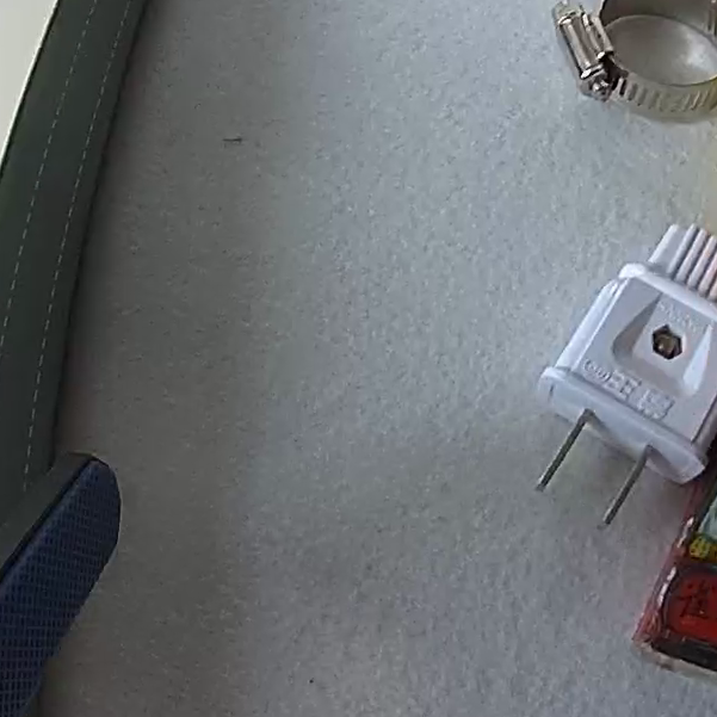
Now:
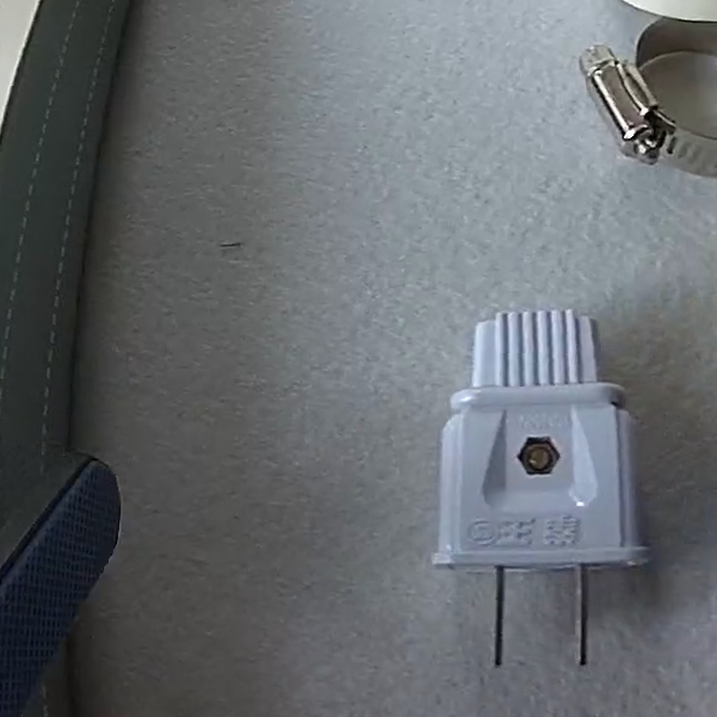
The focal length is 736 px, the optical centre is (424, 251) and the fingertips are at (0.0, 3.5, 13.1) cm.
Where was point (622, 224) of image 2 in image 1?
[572, 151]
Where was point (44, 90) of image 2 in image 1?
out of view
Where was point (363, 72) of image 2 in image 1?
[365, 6]
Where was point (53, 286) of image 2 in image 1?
[75, 163]
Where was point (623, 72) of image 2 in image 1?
[587, 21]
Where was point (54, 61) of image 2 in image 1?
out of view
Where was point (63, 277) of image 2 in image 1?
[85, 157]
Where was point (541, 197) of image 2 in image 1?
[505, 122]
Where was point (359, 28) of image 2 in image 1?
out of view
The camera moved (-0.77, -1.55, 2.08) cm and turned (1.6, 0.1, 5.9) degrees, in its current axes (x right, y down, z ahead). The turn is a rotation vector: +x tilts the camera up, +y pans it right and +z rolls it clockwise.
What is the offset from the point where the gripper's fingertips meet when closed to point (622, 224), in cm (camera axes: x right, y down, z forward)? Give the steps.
In image 1: (572, 151)
Lens distortion: small
With the camera's turn undone = (572, 151) rotated by (-1.6, -0.1, -5.9) degrees = (560, 157)
Parallax in y = 157 - 224 = -67 px
Pixels from centre = 157 - 251 = -94 px
Depth = (focal length × move down - pixels from centre × move ahead) / parallax = (736 × (-1.55) - (-94) × 2.08) / (-67) = (-1140.8 - (-195.52)) / (-67) = -945.28 / (-67) = 14.1 cm
Right of the camera = (x - centre x) × depth / focal length = (622 - 424) × 14.1 / 736 = 3.8 cm
Down from the camera = (y - centre y) × depth / focal length = (224 - 251) × 14.1 / 736 = -0.5 cm
From the fingertips = (right, down, depth) - fingertips = (3.8, -0.5, 14.1) - (0.0, 3.5, 13.1) = (3.8, -4.0, 1.0) cm
Between the fingers? no
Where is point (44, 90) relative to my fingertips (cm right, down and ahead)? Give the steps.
In image 1: out of view, so can't triangulate
Estimated depth ≈ 13.8 cm
Right of the camera ≈ -8.0 cm
Down from the camera ≈ -3.4 cm
From the fingertips = (right, down, depth) - fingertips = (-8.0, -3.4, 13.8) - (0.0, 3.5, 13.1) = (-8.0, -6.9, 0.7) cm
Between the fingers? no
